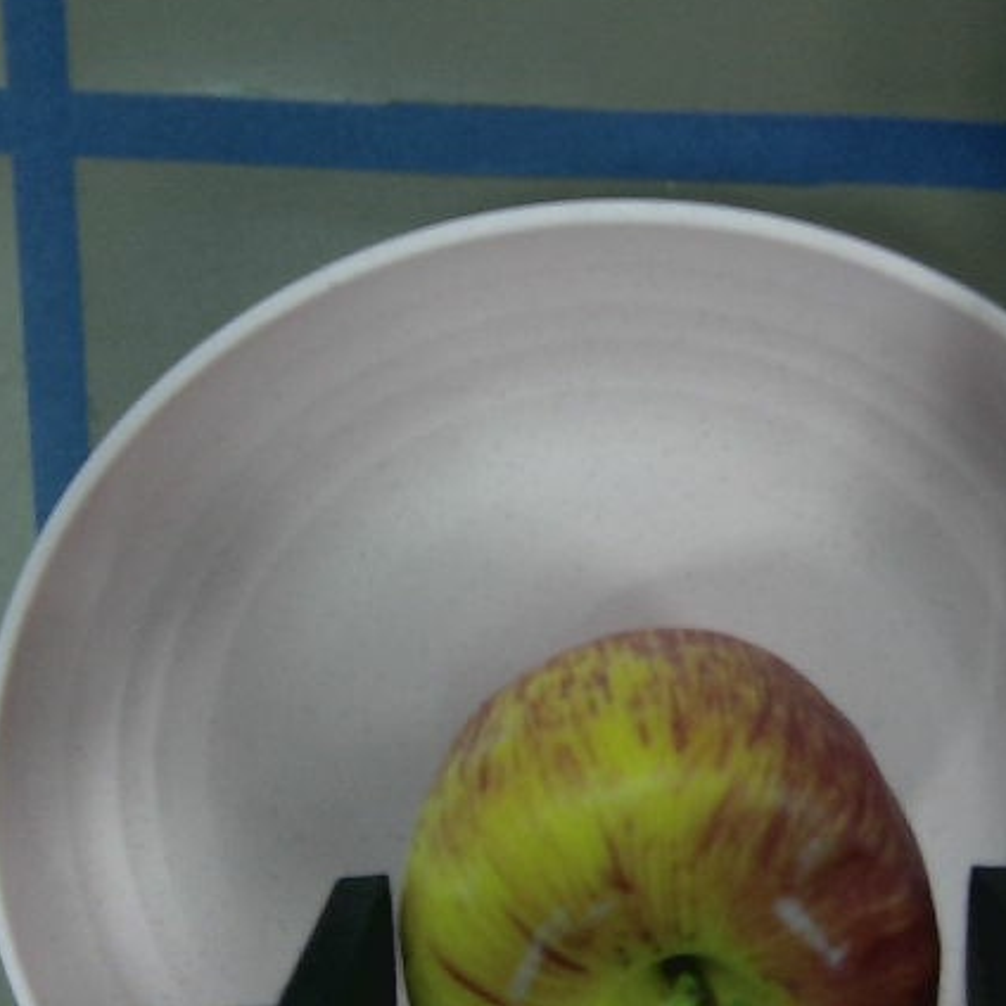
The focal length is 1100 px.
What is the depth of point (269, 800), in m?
0.191
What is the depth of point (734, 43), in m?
0.166
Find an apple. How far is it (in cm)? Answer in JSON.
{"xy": [667, 883], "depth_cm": 11.6}
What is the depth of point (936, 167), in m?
0.169
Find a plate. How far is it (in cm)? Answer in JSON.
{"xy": [520, 433], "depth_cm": 17.4}
